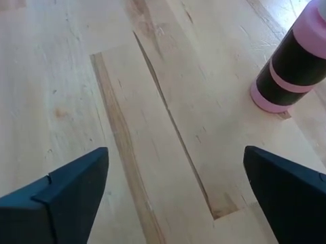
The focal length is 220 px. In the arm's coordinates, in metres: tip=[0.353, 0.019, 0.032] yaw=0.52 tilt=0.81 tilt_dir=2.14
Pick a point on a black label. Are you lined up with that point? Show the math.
Black label: pixel (298, 62)
Going straight down, the gripper lands at: (179, 175)
Gap right in the picture ≈ 0.066 m
Gap up in the picture ≈ 0.051 m
Picture right, in the arm's axes = (cos(yaw), sin(yaw)) = (cos(0.52), sin(0.52)) = (0.868, 0.497)
Picture up, in the arm's axes = (-sin(yaw), cos(yaw)) = (-0.497, 0.868)
Move = gap right × picture right + gap up × picture up = 0.066 × (0.868, 0.497) + 0.051 × (-0.497, 0.868) = (0.032, 0.077) m
Target = tip + move = (0.353, 0.019) + (0.032, 0.077) = (0.385, 0.096) m
Length of the move = √(0.032² + 0.077²) = 0.083 m
Lined up (within 0.02 m)? 0.083 ≥ 0.02, so no
